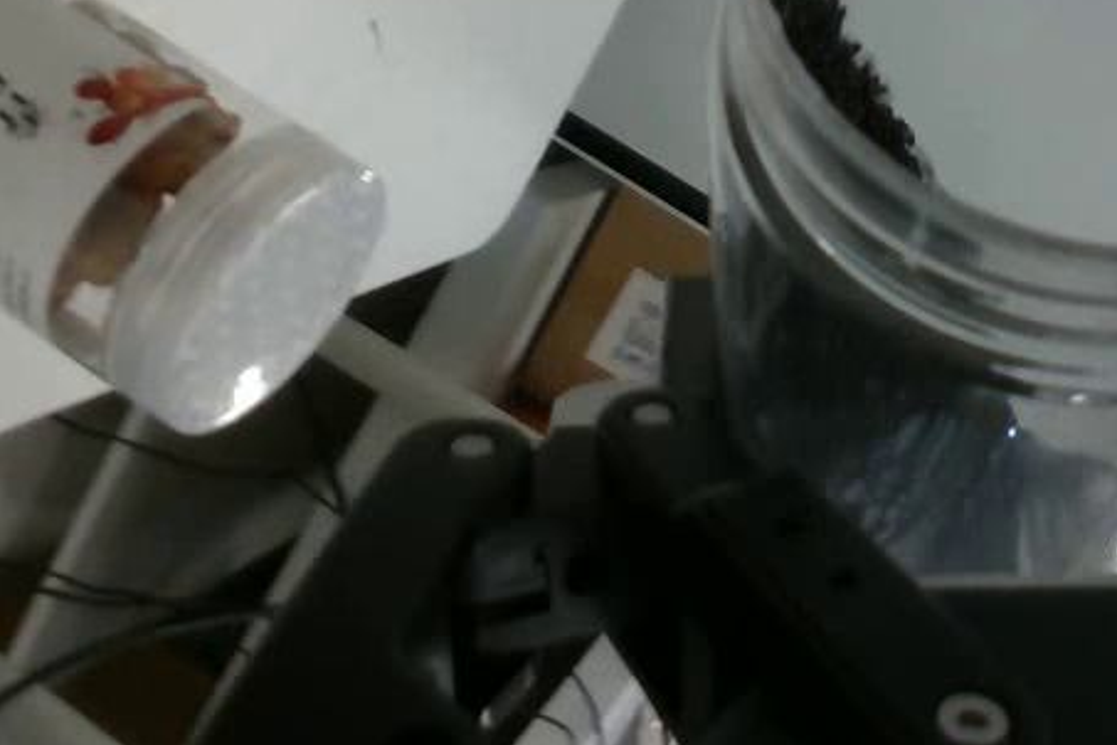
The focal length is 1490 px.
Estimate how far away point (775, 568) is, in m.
0.107
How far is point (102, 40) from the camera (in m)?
0.304
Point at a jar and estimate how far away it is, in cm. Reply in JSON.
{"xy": [183, 238], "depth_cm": 28.1}
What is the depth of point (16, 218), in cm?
28.5
